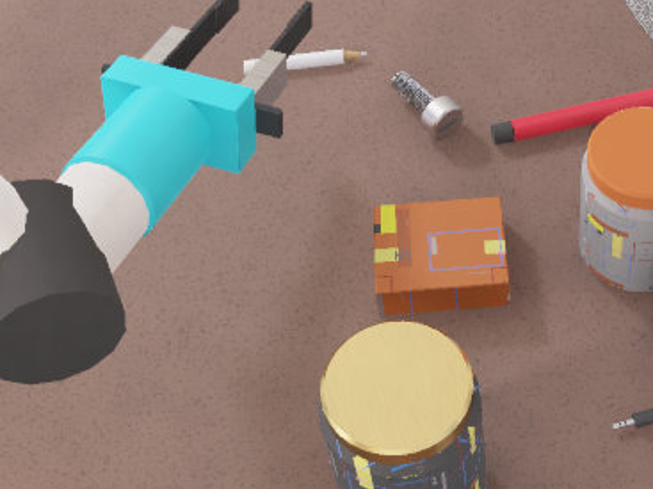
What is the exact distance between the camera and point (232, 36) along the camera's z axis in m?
1.066

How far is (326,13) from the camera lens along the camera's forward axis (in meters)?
1.068

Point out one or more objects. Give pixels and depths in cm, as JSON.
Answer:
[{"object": "jar", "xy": [634, 196], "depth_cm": 79.7}, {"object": "marker", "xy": [314, 59], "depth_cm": 102.6}]

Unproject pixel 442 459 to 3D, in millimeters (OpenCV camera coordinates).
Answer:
(61, 112, 704)

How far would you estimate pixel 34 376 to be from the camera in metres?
0.727

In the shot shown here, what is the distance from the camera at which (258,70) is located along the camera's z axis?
2.815 ft

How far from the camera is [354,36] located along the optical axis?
104.9 centimetres

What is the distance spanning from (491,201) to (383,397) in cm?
23.6

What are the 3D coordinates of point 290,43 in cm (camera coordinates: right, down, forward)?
(-2.4, -13.6, 90.5)

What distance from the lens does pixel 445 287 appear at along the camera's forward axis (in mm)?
867

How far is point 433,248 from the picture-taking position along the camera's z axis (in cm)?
88.6

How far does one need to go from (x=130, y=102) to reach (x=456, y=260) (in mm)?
235

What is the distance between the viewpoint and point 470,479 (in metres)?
0.745
